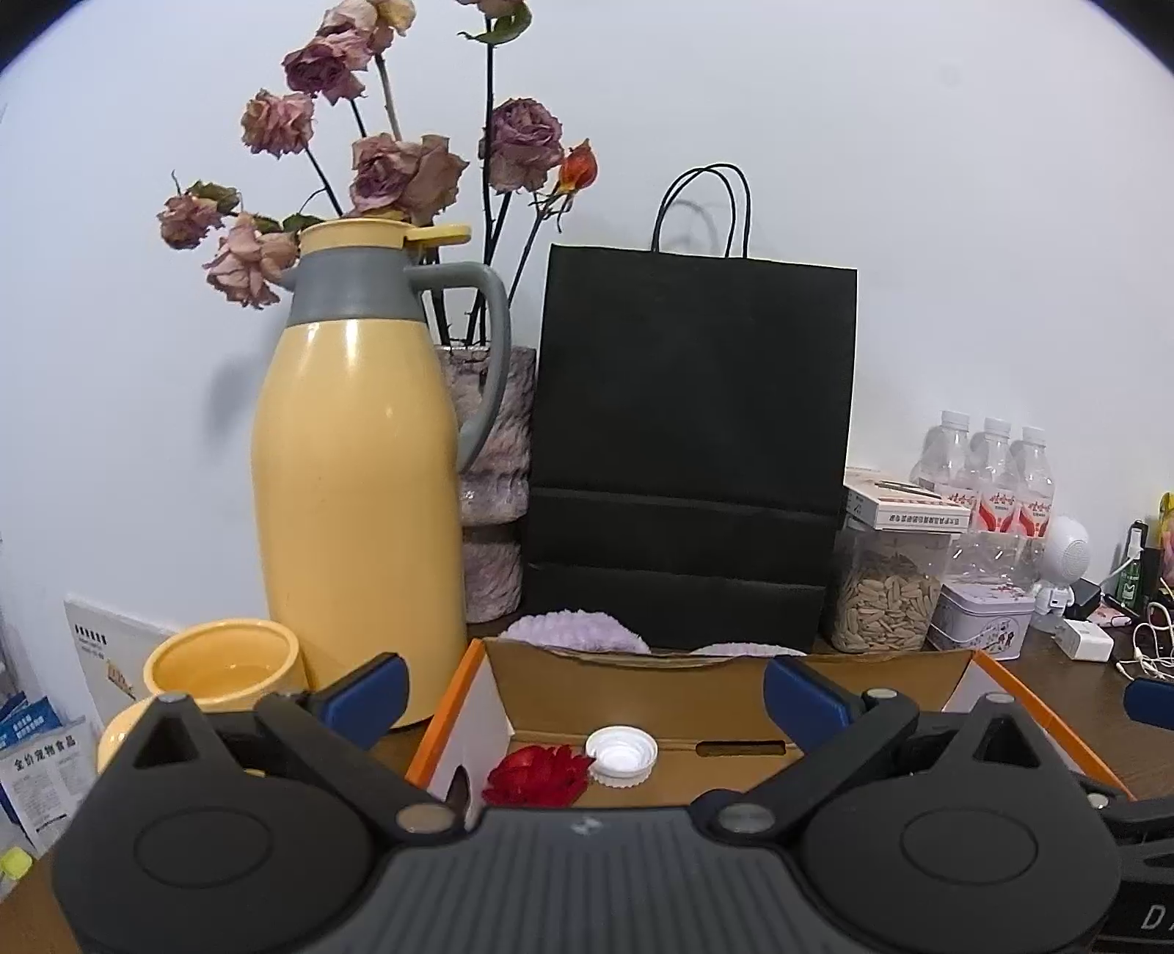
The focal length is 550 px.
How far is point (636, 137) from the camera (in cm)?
44.0
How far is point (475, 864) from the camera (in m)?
0.05
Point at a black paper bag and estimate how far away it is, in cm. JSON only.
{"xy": [690, 441], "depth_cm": 41.6}
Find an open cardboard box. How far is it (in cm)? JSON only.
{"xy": [734, 683], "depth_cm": 30.0}
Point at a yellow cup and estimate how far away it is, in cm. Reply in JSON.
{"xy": [228, 665], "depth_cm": 26.8}
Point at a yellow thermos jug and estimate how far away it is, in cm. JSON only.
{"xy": [353, 470], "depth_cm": 27.3}
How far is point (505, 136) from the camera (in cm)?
28.9
